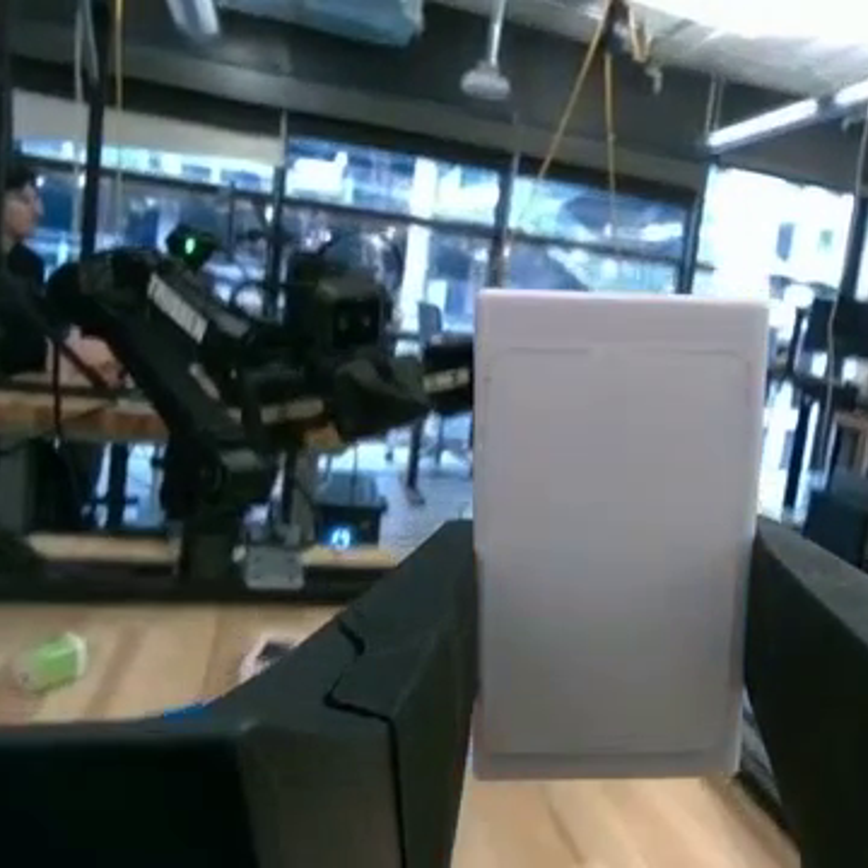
Prompt: width check, the white rectangular block at (616,374) vs 2 inches: is it wider
A: No
B: Yes
Response: A: No

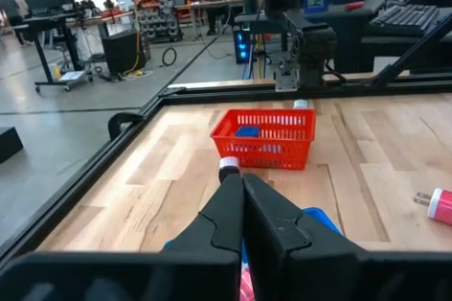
Prompt: width check, the red basket at (278,150) vs 3 inches: is it wider
A: Yes
B: No
Response: A: Yes

